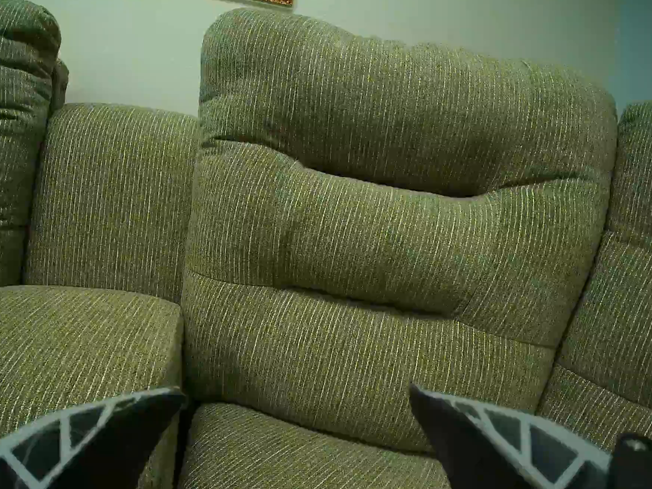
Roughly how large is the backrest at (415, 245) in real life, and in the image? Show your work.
Actual size ≈ 62.4 cm
Opposite edges: (192, 201), (584, 279)
Apparent size = √((584 − 192)² + (279 − 201)²) = 400 px
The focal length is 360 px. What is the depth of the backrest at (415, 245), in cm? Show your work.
Distance = focal length × actual size ÷ apparent size = 360 × 62.4 ÷ 400 = 56.2 cm
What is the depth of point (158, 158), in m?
0.65
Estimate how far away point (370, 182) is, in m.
0.58
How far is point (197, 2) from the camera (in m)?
0.80
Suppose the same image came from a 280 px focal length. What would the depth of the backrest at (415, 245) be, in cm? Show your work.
Distance = focal length × actual size ÷ apparent size = 280 × 62.4 ÷ 400 = 43.7 cm
